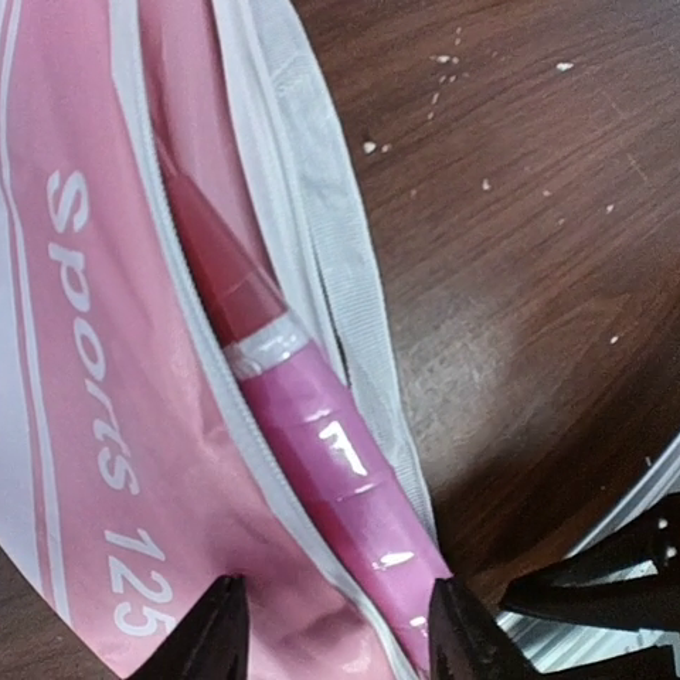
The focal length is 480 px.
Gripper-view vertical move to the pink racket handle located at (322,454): Up.
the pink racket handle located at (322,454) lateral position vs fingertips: Left: 4 mm.
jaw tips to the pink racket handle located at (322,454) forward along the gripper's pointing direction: 34 mm.
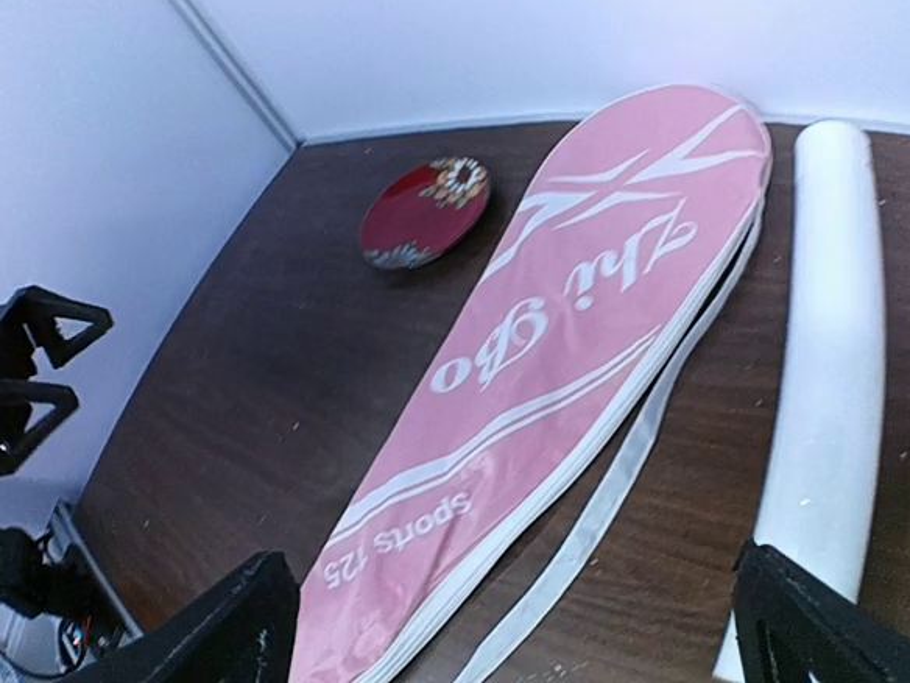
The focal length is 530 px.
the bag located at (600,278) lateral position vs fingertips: Right: 70 mm.
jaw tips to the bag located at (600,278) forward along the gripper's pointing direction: 315 mm.
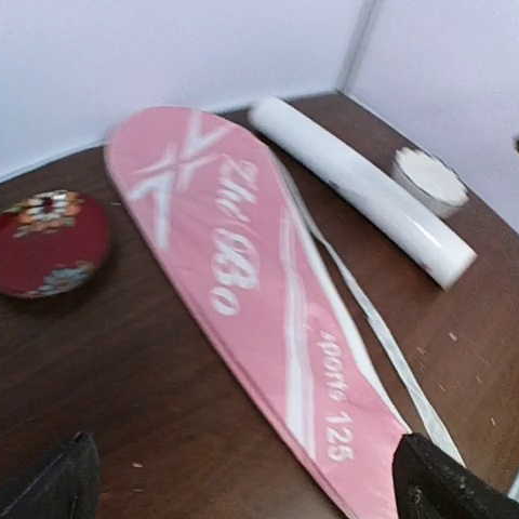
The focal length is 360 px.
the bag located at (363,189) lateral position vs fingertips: Right: 159 mm.
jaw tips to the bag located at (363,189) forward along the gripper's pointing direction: 408 mm.
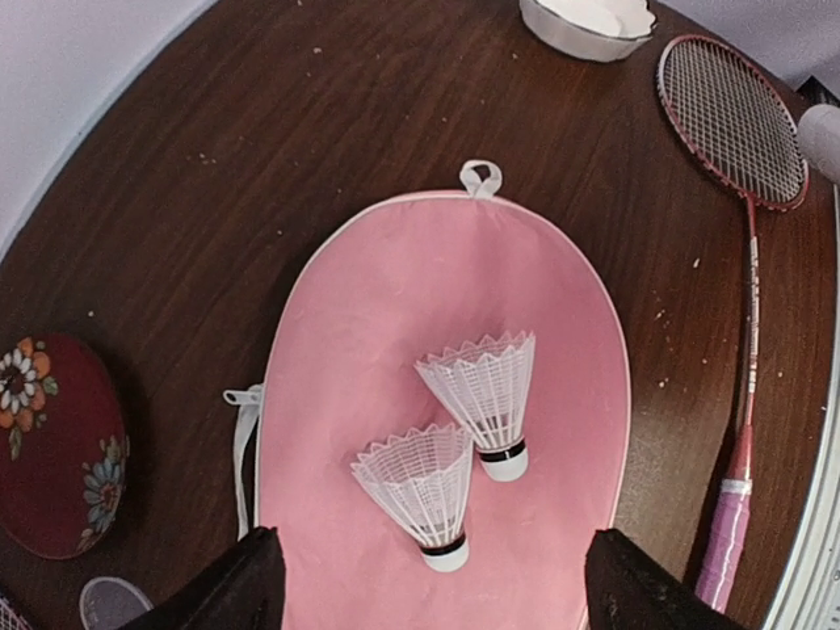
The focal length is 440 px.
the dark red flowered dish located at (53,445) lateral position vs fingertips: Left: 263 mm.
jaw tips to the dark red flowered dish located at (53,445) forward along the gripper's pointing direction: 102 mm.
